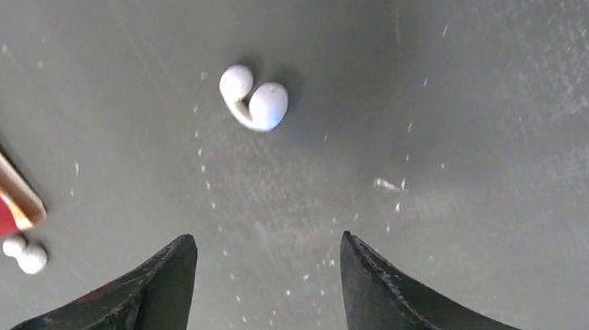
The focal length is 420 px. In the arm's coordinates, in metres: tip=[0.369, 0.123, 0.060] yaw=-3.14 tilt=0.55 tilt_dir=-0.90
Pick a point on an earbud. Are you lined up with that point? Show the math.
Earbud: at (263, 113)
Spot straight below the gripper: (303, 193)
Offset right in the image ≈ -0.013 m
Offset up in the image ≈ 0.039 m
Image right, in the arm's axes = (cos(yaw), sin(yaw)) = (cos(-3.14), sin(-3.14)) = (-1.000, -0.002)
Image up, in the arm's axes = (-sin(yaw), cos(yaw)) = (0.002, -1.000)
Move = offset right · image right + offset up · image up = -0.013 · (-1.000, -0.002) + 0.039 · (0.002, -1.000) = (0.013, -0.039) m
Goal = tip + move = (0.369, 0.123) + (0.013, -0.039) = (0.382, 0.084) m
Length of the move = √(0.013² + (-0.039)²) = 0.041 m
Lined up (within 0.02 m)? 0.041 ≥ 0.02, so no
